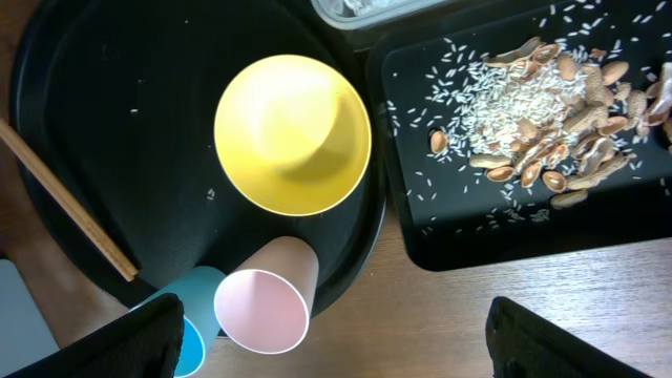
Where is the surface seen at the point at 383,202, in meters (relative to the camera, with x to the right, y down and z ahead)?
(0.043, 0.012, 0.290)

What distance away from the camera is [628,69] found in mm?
248

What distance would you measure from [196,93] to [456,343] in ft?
1.141

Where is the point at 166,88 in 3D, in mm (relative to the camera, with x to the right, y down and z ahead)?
(-152, -91, 308)

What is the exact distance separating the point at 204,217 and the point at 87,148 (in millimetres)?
137

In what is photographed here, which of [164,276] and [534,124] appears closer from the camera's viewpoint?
[534,124]

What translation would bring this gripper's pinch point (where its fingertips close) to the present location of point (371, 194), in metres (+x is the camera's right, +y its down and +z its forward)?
(0.033, -0.029, 0.202)

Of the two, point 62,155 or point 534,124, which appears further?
point 62,155

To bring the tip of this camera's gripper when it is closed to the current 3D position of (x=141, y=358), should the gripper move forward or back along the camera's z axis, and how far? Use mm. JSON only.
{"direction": "back", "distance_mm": 19}

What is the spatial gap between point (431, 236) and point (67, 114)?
371 mm

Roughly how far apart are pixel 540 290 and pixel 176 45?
1.293 ft

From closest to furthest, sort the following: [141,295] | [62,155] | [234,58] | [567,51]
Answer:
[567,51], [234,58], [62,155], [141,295]

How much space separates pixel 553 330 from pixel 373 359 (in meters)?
0.331

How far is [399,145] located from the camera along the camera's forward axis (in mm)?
291

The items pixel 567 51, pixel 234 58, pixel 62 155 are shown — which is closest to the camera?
pixel 567 51

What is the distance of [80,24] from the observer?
303mm

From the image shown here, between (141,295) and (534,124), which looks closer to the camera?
(534,124)

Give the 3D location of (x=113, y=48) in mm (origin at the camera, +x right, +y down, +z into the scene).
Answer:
(-198, -126, 305)

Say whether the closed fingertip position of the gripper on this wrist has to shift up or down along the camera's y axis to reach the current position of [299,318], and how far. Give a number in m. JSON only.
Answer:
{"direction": "down", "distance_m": 0.071}

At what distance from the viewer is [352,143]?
286 millimetres

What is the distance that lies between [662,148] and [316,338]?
0.350 m

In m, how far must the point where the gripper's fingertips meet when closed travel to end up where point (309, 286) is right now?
0.196

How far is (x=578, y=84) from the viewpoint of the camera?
9.94 inches

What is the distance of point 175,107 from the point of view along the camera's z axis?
312 mm

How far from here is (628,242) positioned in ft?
0.810

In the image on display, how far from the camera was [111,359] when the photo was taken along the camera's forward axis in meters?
0.066

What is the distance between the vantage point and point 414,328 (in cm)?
34.5
